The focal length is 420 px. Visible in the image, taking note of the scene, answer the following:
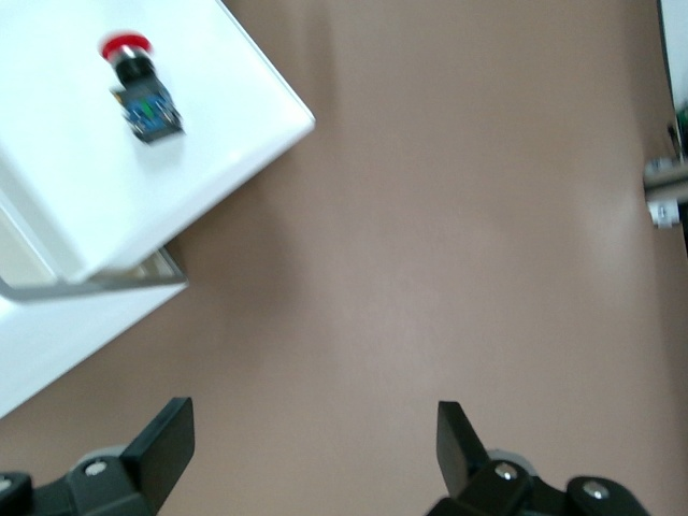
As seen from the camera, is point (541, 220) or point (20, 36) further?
point (541, 220)

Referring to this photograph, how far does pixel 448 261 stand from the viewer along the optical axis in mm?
497

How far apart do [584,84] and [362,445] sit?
512 mm

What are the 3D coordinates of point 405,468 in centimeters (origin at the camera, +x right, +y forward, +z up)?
(7.0, 49.1, -24.7)

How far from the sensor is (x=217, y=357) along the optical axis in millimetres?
487

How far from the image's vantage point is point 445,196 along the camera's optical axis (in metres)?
0.50

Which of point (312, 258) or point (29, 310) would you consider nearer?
point (29, 310)

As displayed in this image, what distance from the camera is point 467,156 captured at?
1.637 feet

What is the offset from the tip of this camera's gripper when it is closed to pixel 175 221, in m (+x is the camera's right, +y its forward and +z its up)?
(-0.141, 0.204, 0.093)

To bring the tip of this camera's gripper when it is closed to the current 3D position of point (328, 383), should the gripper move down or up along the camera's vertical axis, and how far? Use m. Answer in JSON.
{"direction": "down", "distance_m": 0.086}

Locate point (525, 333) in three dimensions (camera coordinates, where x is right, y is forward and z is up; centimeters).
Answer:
(21.4, 49.7, -8.9)

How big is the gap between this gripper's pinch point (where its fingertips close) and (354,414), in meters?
0.35

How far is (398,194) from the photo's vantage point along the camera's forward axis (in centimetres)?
49.6

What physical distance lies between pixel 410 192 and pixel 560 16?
287 mm

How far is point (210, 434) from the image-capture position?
1.590 ft

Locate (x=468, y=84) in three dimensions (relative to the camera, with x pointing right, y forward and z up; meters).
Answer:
(0.147, 0.501, 0.212)

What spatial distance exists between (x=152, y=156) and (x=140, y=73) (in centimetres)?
6.5

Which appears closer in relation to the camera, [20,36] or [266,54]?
[20,36]

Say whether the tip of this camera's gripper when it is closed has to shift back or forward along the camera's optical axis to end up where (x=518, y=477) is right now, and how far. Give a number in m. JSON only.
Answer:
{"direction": "back", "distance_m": 0.063}

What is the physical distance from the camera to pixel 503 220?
1.637ft

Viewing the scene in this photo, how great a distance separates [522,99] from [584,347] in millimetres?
310

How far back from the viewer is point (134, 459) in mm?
113

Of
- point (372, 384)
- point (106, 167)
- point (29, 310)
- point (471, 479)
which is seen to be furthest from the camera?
point (372, 384)

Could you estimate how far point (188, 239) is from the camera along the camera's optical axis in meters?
0.49

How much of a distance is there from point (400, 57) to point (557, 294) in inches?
13.48

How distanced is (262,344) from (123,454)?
37.9 centimetres

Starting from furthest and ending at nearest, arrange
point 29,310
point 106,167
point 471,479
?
point 106,167 → point 29,310 → point 471,479
